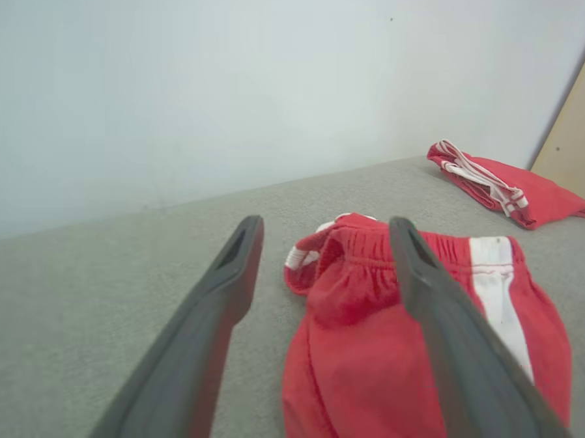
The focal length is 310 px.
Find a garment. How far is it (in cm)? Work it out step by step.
Position in the image: (511, 189)
Endpoints: (431, 147), (564, 218)
Apparent size = sqrt((564 - 431)**2 + (218 - 147)**2) = 151 px
Physical size ~ 20.1 cm
Distance from the camera = focal length * physical size / apparent size = 310 * 20.1 / 151 = 41.3 cm
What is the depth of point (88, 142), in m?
0.405
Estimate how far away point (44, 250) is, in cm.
23.9
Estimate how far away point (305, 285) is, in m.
0.228
